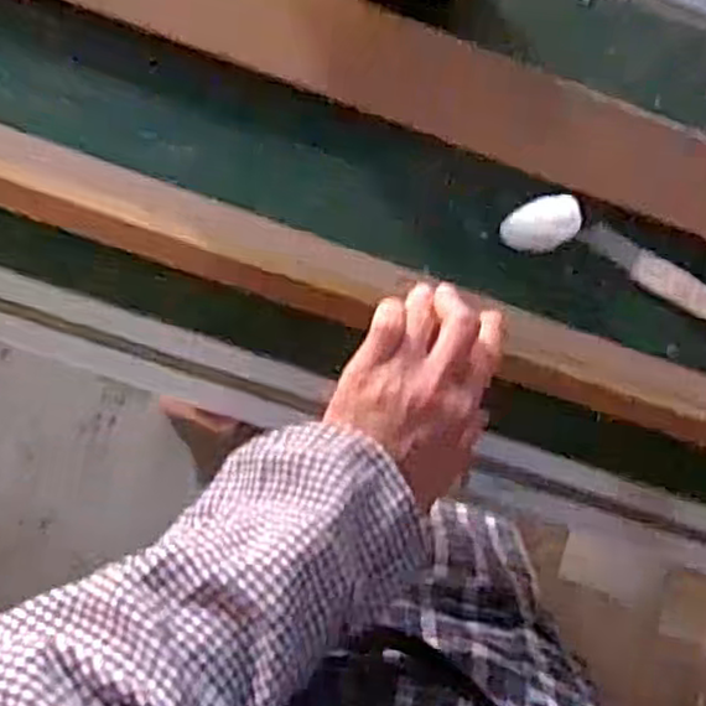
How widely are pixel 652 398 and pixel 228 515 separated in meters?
0.286

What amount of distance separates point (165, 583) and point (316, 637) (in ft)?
0.224

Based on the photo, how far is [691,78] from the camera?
24.97 inches

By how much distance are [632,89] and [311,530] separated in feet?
1.528

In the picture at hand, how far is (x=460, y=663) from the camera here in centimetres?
45.3

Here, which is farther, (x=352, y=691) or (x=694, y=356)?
(x=694, y=356)

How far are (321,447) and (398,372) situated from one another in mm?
52

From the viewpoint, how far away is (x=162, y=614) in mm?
340

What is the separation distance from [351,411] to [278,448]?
40mm

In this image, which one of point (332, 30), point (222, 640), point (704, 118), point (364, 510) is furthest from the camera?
point (704, 118)

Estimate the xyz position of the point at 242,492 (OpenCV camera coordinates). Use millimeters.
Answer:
(-52, 67, 408)

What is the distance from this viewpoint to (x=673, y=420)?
52.8cm

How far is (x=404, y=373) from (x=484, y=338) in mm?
56

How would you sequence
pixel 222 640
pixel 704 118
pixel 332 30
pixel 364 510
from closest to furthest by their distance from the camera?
1. pixel 222 640
2. pixel 364 510
3. pixel 332 30
4. pixel 704 118

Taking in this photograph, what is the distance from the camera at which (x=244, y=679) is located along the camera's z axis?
34.4 cm

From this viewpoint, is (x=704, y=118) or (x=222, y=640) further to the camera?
(x=704, y=118)

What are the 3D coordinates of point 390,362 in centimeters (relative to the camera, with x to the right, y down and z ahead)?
(1.9, 0.5, 41.1)

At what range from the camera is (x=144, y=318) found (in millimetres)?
572

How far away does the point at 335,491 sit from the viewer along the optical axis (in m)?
0.374

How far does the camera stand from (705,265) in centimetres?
63.5

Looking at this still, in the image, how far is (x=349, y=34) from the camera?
539mm

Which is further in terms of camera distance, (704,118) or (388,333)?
(704,118)

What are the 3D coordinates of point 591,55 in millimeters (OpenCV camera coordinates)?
(185, -231, 637)
